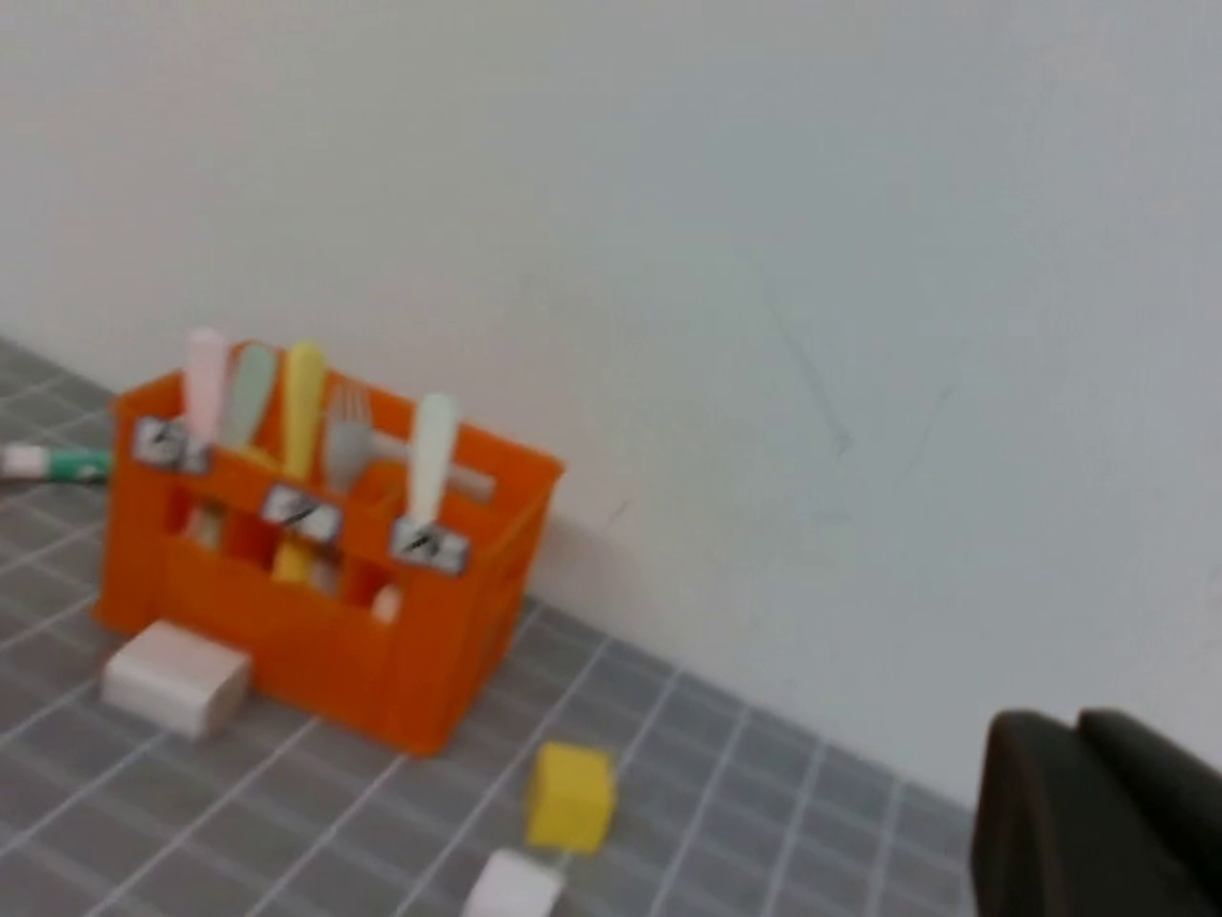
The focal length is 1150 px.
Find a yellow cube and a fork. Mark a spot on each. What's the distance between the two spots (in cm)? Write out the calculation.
Yellow cube: pixel (569, 797), depth ≈ 54.0 cm
Fork: pixel (350, 419), depth ≈ 57.7 cm
Gap in the image plane ≈ 21.0 cm
Depth gap = 57.7 - 54.0 = 3.7 cm
Total distance = √(gap in the image plane² + depth gap²) = √(21.0² + 3.7²) = 21.3 cm
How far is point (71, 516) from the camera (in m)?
0.663
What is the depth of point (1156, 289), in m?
0.563
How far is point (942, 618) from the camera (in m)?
0.654
